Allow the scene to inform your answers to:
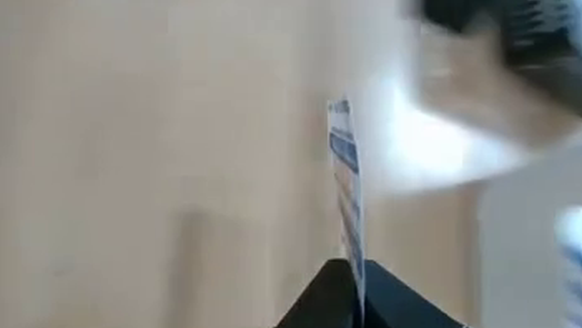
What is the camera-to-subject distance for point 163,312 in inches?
6.50

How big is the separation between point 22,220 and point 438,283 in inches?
7.03

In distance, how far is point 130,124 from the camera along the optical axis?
0.174m

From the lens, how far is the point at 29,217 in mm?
149

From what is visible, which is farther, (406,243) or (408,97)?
(408,97)

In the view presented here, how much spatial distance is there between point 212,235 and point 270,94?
6.2 centimetres

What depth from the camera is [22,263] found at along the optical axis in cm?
14.5

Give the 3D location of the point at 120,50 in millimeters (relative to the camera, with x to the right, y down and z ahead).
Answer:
(-54, -36, 178)

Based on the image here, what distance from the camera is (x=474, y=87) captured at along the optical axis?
308 mm

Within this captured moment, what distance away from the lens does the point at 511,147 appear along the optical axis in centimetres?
31.9

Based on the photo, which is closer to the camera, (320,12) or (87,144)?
(87,144)

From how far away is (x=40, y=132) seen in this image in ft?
0.512

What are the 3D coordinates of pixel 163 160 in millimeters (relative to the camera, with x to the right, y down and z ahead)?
(-41, -1, 178)

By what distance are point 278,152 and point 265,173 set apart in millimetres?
11

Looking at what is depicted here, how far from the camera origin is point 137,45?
0.597ft

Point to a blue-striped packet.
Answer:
[341,185]

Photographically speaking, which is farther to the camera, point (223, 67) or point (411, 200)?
point (411, 200)

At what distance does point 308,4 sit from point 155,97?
0.090m
